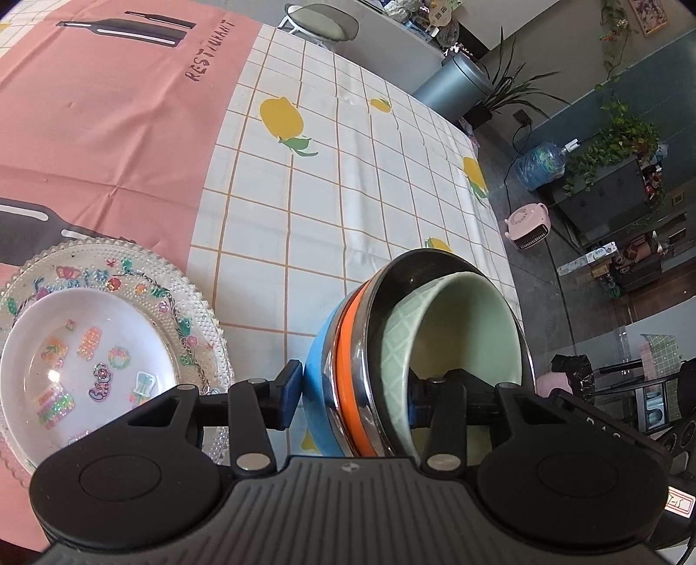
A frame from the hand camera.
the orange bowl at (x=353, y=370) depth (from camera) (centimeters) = 12
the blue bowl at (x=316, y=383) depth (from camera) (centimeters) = 13
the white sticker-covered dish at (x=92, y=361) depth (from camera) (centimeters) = 12
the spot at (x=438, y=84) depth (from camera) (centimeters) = 121
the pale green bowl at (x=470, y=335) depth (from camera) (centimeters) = 18
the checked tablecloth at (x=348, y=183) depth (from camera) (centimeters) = 29
